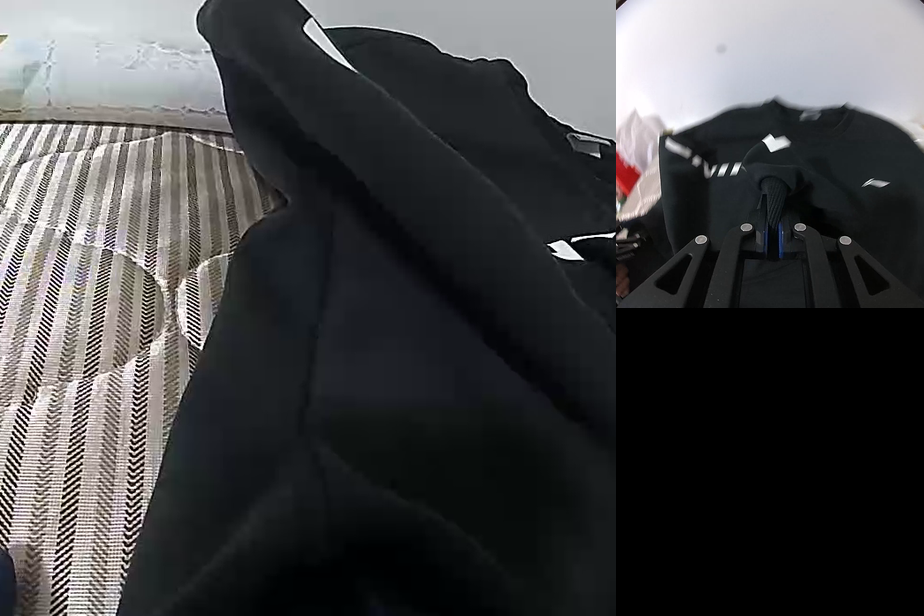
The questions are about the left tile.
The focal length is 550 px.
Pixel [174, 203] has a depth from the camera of 218 millimetres.
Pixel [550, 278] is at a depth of 131 millimetres.
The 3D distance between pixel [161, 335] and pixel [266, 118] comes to 74 millimetres.
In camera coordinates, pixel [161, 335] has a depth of 162 millimetres.
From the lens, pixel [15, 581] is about 94 millimetres away.
